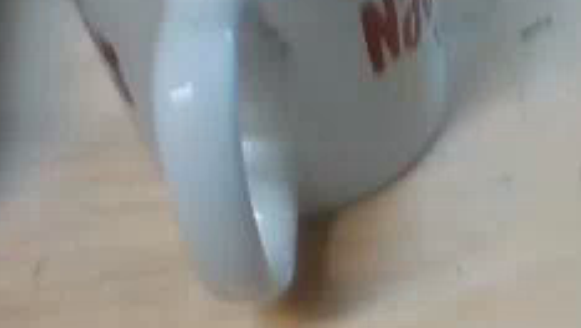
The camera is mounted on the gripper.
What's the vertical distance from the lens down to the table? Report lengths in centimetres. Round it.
The camera is at 29 cm.
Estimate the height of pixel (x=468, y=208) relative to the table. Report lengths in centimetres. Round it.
It's 0 cm up.
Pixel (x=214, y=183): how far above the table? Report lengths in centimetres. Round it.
It's 7 cm up.
